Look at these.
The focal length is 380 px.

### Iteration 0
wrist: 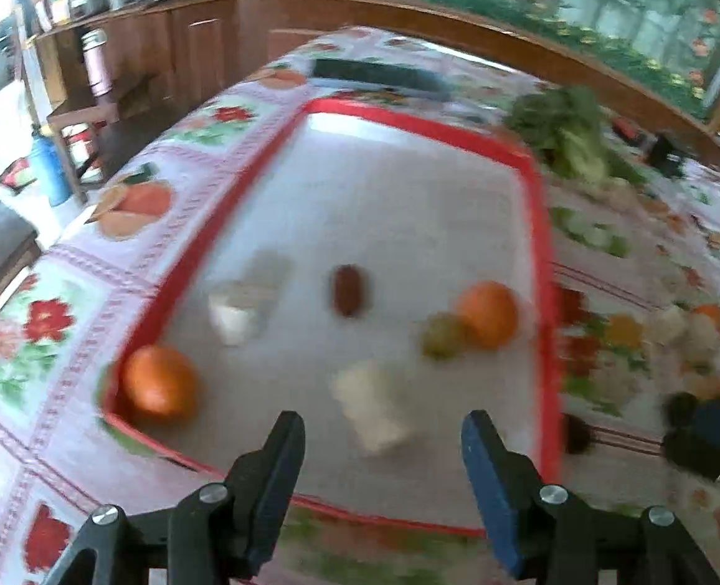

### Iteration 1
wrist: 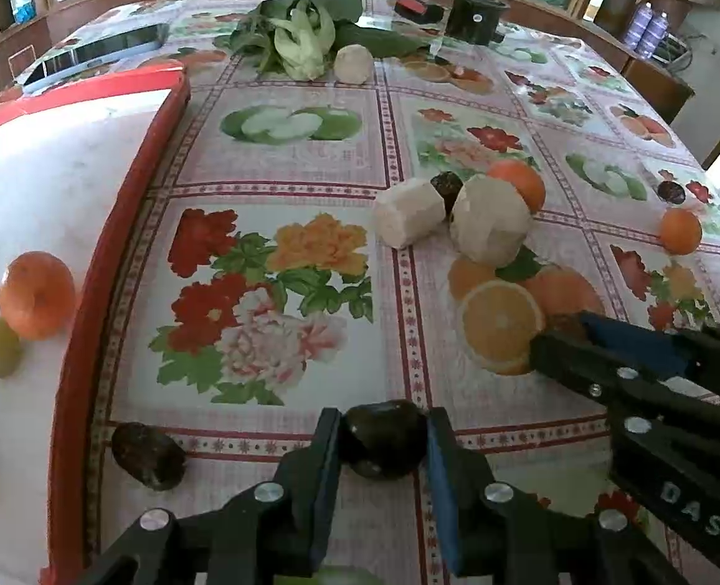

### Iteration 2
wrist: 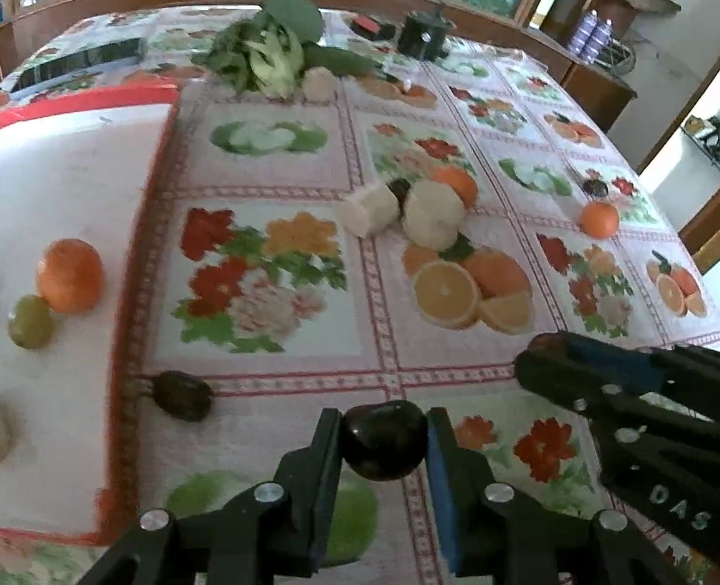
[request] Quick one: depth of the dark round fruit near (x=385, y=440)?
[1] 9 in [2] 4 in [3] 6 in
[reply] [2] 4 in
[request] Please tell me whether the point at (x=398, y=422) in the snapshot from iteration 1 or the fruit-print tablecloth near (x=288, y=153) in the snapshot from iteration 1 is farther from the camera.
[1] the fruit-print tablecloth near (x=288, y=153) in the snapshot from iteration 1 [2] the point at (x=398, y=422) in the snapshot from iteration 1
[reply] [1] the fruit-print tablecloth near (x=288, y=153) in the snapshot from iteration 1
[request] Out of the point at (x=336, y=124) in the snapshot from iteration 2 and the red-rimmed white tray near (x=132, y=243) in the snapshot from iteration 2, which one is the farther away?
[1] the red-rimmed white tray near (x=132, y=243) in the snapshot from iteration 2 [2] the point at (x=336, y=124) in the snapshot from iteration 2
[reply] [2] the point at (x=336, y=124) in the snapshot from iteration 2
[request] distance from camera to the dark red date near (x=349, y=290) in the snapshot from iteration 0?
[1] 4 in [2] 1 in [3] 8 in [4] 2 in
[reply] [3] 8 in
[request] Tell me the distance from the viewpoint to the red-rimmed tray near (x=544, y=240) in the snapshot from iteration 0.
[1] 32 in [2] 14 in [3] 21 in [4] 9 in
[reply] [4] 9 in
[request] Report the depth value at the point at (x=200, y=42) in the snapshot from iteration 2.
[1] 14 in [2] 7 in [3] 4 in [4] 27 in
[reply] [1] 14 in
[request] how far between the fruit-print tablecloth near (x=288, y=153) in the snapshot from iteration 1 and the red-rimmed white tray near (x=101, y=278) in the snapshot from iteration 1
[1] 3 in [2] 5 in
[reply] [2] 5 in
